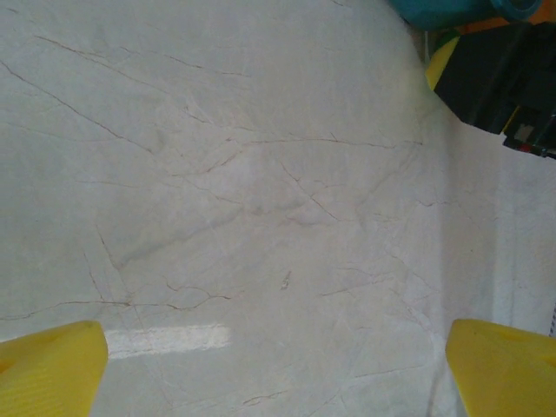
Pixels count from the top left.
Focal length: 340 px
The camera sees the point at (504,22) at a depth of 22 cm.
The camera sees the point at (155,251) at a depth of 15 cm.
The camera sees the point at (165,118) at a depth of 15 cm.
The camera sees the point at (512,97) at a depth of 20 cm.
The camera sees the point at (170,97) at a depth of 15 cm.
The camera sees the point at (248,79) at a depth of 17 cm.
